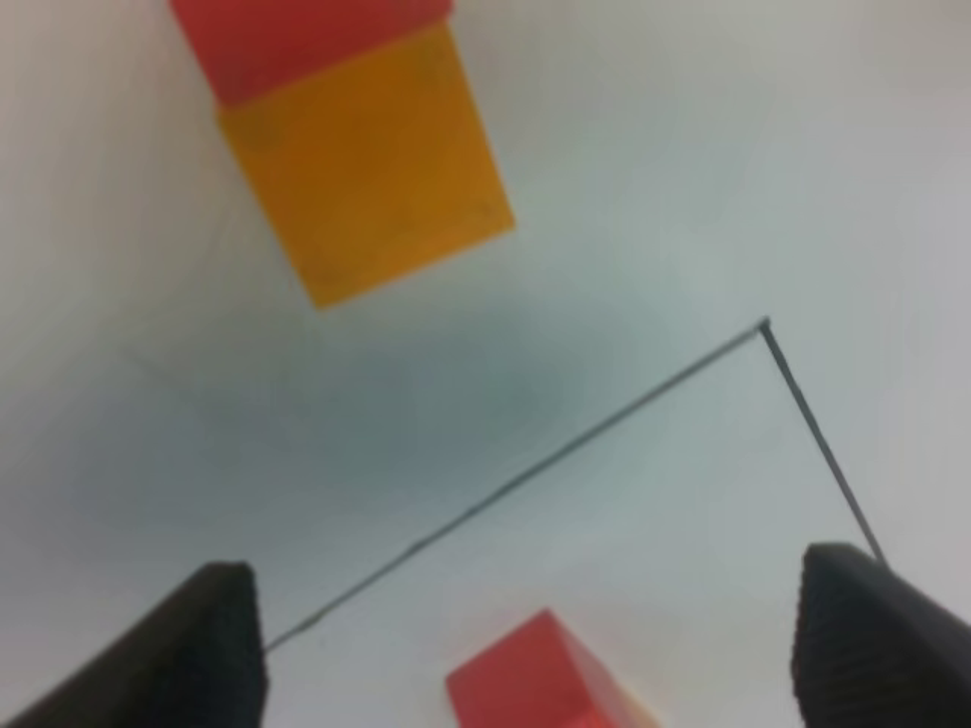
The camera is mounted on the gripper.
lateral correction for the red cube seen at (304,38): left
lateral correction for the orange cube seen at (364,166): left
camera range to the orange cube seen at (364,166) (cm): 16
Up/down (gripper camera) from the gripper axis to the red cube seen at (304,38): up
